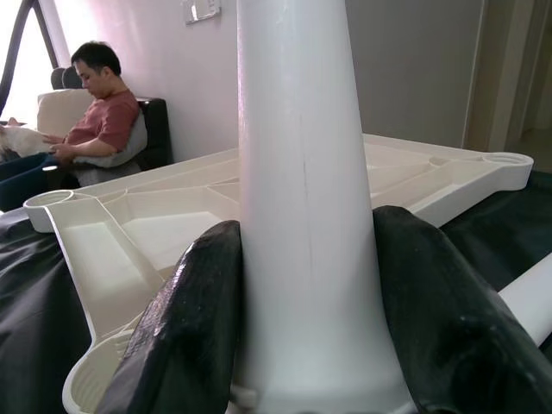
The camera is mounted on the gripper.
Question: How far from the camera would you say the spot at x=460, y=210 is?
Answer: 39 centimeters

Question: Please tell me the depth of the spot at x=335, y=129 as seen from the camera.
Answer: 8 centimeters

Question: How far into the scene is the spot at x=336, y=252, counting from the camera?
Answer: 8 centimeters

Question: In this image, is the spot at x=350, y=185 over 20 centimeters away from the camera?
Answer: No

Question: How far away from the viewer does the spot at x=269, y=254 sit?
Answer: 8 centimeters

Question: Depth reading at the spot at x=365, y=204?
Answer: 8 centimeters

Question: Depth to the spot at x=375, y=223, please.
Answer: 8 centimeters

